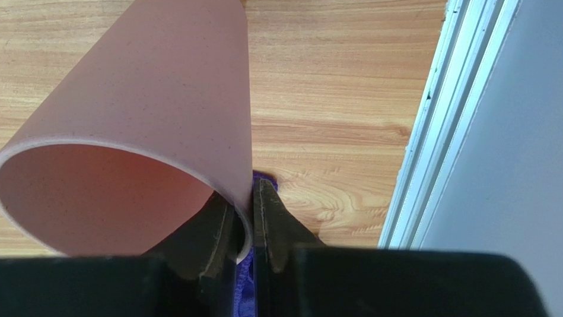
Operator: From the camera, how far is the pink cup at (x=145, y=105)?
Robot: ~104 mm.
Operator: Is the surface at (x=222, y=205) nearer to the camera than the surface at (x=509, y=75), or the other way round?
Robot: The surface at (x=222, y=205).
Operator: camera to the surface at (x=228, y=132) distance pls
Robot: ~119 mm.
Operator: Distance from camera to the surface at (x=365, y=24): does it exceed 100 mm? Yes or no?
Robot: Yes.
